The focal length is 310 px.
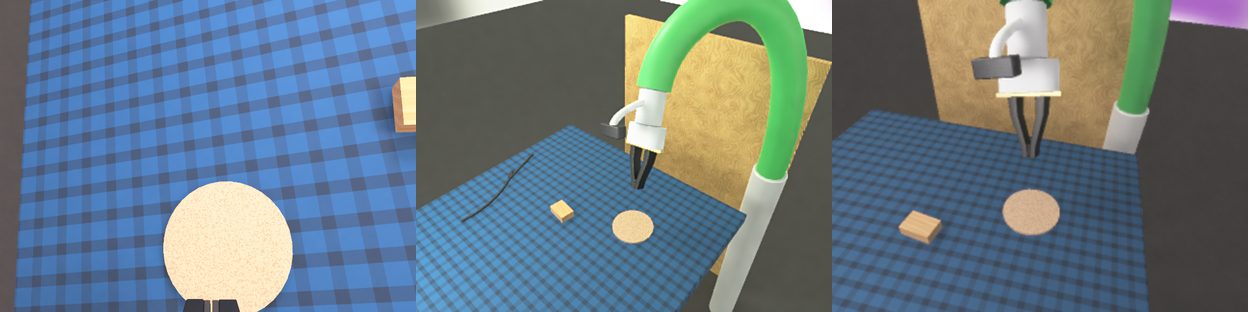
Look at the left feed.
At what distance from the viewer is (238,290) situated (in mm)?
220

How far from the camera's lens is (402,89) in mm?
209

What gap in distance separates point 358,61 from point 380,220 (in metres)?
0.118

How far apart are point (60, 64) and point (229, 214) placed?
22.3 centimetres

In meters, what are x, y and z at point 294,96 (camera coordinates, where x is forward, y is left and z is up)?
(0.244, -0.067, 0.046)

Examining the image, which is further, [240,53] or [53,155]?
[53,155]

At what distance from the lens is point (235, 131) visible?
0.821 ft

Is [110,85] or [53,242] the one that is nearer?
[53,242]

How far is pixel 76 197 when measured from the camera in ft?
0.896

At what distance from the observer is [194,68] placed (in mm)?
272

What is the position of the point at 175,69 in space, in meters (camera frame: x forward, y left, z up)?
(0.276, 0.028, 0.076)

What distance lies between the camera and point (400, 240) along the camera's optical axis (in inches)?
8.10

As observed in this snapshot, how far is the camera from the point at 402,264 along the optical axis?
0.664ft

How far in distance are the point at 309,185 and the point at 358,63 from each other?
10.1 centimetres

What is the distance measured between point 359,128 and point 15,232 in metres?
1.252

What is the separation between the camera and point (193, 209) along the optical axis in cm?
24.1

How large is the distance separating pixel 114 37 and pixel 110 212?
0.547 feet

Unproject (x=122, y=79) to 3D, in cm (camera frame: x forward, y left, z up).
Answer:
(28.8, 7.8, 7.0)

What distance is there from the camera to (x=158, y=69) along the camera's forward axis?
0.281 metres

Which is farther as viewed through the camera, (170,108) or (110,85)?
(110,85)
